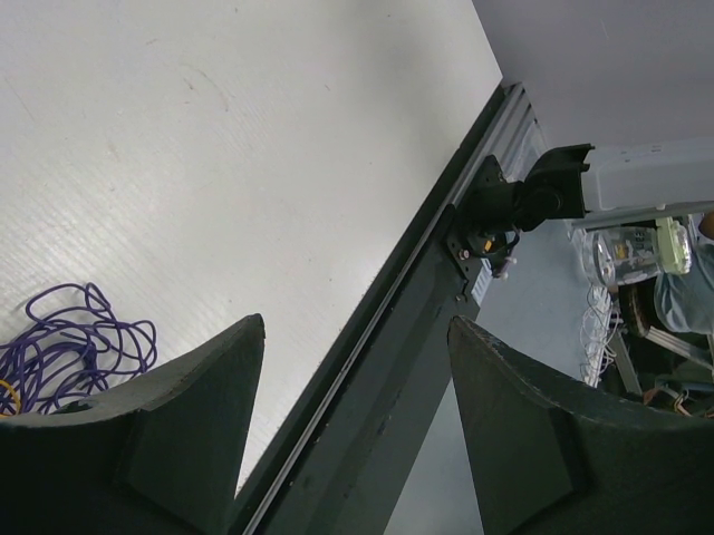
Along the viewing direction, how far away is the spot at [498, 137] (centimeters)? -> around 66.7 cm
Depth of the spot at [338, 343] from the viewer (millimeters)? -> around 404 mm
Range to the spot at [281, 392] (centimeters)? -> around 35.2 cm
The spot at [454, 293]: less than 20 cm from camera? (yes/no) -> no
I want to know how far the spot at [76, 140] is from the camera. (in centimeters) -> around 26.0 cm
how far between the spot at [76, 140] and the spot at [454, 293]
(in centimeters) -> around 41.3 cm
